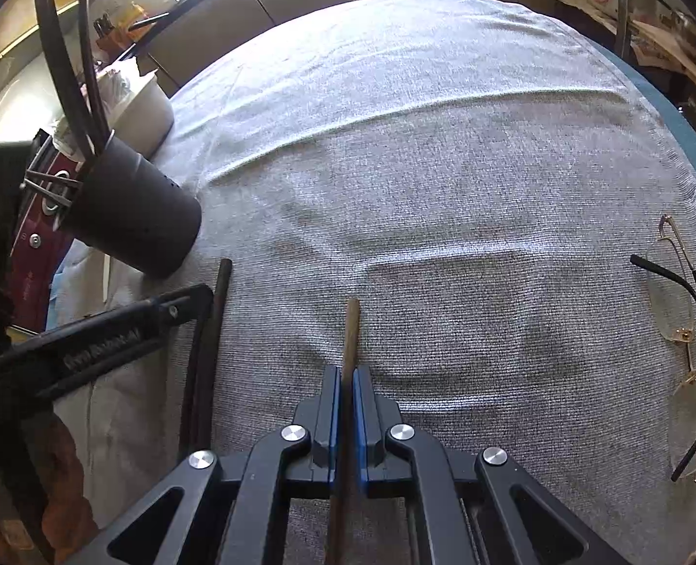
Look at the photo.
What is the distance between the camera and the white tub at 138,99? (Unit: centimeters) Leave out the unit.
26.2

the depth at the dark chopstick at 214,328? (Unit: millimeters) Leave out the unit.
167

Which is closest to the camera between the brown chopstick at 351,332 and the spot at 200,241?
brown chopstick at 351,332

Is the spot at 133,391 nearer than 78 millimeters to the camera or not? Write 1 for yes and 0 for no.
0

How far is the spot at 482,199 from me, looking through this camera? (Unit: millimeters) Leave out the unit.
137

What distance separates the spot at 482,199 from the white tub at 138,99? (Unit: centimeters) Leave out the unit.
41.2

